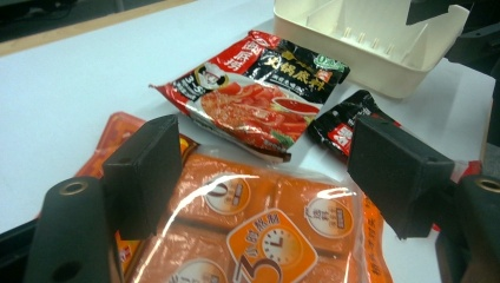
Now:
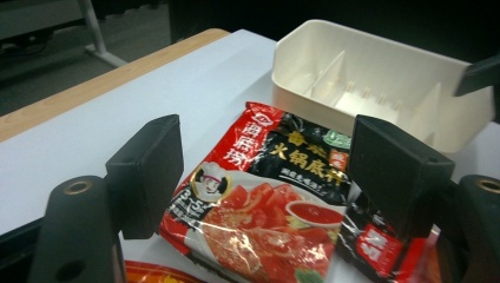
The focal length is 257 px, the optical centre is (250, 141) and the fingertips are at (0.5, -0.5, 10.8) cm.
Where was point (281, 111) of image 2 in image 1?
[280, 38]
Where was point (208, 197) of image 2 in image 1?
[207, 85]
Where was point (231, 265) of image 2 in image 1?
[220, 123]
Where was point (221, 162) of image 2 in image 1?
[222, 66]
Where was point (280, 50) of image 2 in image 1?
out of view
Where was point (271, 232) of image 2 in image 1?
[256, 109]
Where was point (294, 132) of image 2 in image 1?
[287, 51]
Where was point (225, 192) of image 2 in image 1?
[222, 85]
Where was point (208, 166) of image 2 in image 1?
[210, 66]
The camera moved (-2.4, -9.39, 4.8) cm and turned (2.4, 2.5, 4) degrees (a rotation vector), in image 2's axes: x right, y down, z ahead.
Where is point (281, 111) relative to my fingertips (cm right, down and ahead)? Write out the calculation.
Same point in image 1: (280, 38)
Lens distortion: small
Without the rotation = (280, 38) rotated by (-2.4, -2.5, -4) degrees = (262, 49)
Disparity in y = 49 - 111 = -62 px
Pixels from centre = 49 - 141 = -92 px
Depth = (focal length · move down - pixels from centre · move ahead) / disparity = (257 · (-9.39) - (-92) · 4.8) / (-62) = (-2413.23 - (-441.6)) / (-62) = -1971.63 / (-62) = 31.8 cm
Right of the camera = (x - centre x) · depth / focal length = (281 - 250) · 31.8 / 257 = 3.8 cm
Down from the camera = (y - centre y) · depth / focal length = (111 - 141) · 31.8 / 257 = -3.7 cm
From the fingertips = (right, down, depth) - fingertips = (3.8, -3.7, 31.8) - (0.5, -0.5, 10.8) = (3.3, -3.2, 21.0) cm
Between the fingers? no
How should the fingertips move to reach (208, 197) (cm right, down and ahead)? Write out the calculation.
Same point in image 1: (207, 85)
Lens distortion: small
Without the rotation = (207, 85) rotated by (-2.4, -2.5, -4) degrees = (192, 99)
Disparity in y = 99 - 197 = -98 px
Pixels from centre = 99 - 141 = -42 px
Depth = (focal length · move down - pixels from centre · move ahead) / disparity = (257 · (-9.39) - (-42) · 4.8) / (-98) = (-2413.23 - (-201.6)) / (-98) = -2211.63 / (-98) = 22.6 cm
Right of the camera = (x - centre x) · depth / focal length = (208 - 250) · 22.6 / 257 = -3.7 cm
Down from the camera = (y - centre y) · depth / focal length = (197 - 141) · 22.6 / 257 = 4.9 cm
From the fingertips = (right, down, depth) - fingertips = (-3.7, 4.9, 22.6) - (0.5, -0.5, 10.8) = (-4.2, 5.4, 11.8) cm
Between the fingers? no
